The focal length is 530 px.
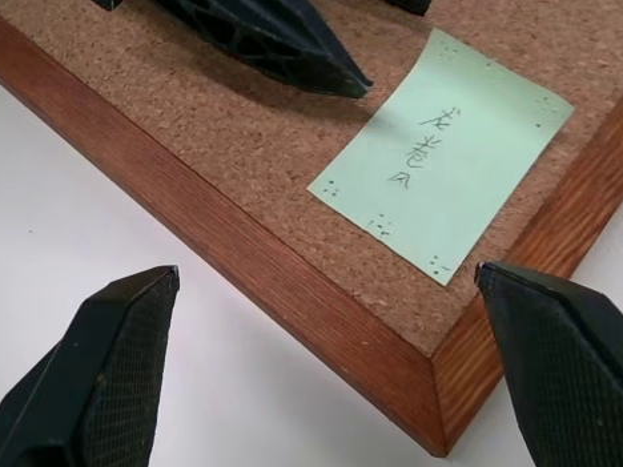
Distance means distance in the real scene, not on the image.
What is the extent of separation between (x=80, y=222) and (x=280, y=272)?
0.07 metres

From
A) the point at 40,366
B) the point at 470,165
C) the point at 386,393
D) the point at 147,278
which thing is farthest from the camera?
the point at 470,165

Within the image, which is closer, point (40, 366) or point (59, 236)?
point (40, 366)

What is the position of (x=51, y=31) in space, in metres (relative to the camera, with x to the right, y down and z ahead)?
(-0.096, -0.075, 0.186)

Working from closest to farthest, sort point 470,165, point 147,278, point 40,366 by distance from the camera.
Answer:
point 40,366, point 147,278, point 470,165

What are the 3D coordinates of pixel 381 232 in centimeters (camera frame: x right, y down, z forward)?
(2.1, 0.0, 16.0)

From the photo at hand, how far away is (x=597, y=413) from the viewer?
0.229ft

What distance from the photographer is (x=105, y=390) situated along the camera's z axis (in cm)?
6.4

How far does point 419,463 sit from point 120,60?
0.16 meters

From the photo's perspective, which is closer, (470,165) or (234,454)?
(234,454)

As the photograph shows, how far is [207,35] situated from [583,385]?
5.37 inches

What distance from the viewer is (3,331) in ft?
0.52

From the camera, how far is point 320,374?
15.8 cm

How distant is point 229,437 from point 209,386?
0.052 ft

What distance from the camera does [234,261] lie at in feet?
0.51

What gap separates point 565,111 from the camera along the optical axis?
179 millimetres

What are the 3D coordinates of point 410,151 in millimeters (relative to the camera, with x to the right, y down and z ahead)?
(32, -27, 171)

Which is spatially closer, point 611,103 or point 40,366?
point 40,366

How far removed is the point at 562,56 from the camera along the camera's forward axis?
18.8 cm

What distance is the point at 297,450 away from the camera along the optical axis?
0.15m

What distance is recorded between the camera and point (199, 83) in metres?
0.18

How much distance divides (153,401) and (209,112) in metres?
0.11

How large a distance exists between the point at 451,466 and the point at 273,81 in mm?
132
